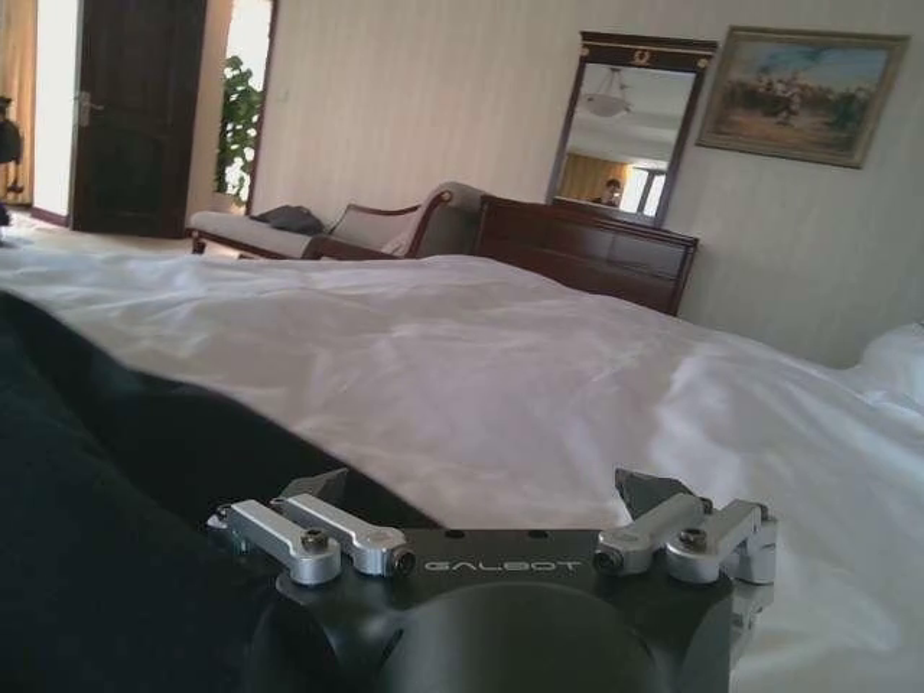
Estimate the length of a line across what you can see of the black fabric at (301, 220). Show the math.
Real size: about 38.3 cm
Endpoints: (266, 212), (322, 225)
Size in the image = sqrt((322 - 266)^2 + (225 - 212)^2) = 57 px
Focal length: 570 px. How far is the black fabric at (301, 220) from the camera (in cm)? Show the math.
Distance from the camera = focal length * real size / size in the image = 570 * 38.3 / 57 = 383.0 cm
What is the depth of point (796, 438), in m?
0.509
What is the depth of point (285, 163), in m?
4.219
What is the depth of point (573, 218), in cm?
294.8
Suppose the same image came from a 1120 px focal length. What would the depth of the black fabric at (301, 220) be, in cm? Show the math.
Distance from the camera = focal length * real size / size in the image = 1120 * 38.3 / 57 = 752.6 cm
